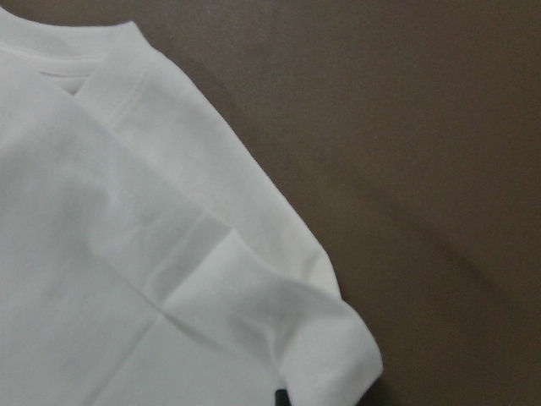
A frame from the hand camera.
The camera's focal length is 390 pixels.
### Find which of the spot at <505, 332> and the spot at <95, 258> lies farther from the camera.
spot at <95, 258>

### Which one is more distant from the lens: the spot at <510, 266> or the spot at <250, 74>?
spot at <250, 74>

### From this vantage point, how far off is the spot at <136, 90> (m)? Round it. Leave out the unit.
0.18

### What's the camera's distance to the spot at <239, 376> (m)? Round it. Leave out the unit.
0.16

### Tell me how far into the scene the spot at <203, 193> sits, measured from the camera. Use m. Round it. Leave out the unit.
0.17

